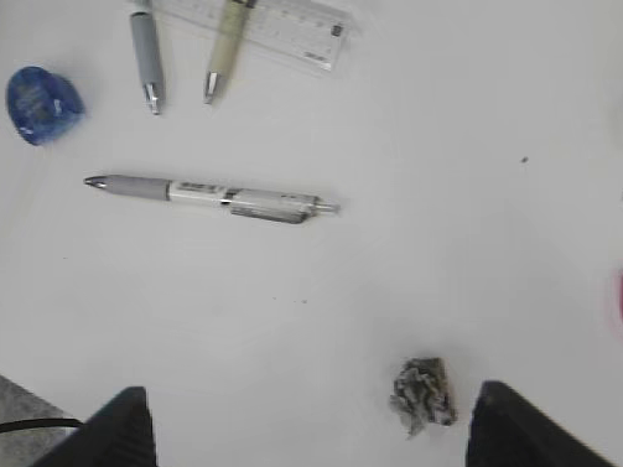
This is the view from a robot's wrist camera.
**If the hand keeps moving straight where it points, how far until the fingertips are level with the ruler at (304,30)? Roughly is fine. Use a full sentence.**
In the pointing direction, the distance still to close between the jaws and the ruler at (304,30) is 246 mm.

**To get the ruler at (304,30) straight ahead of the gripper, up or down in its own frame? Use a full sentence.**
In the gripper's own frame, pointing straight at the ruler at (304,30) requires the gripper to move up.

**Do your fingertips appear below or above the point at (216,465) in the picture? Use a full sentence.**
The fingertips appear above the point at (216,465) in the picture.

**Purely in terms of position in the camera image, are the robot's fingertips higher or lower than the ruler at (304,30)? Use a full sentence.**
The robot's fingertips are lower in the camera image.

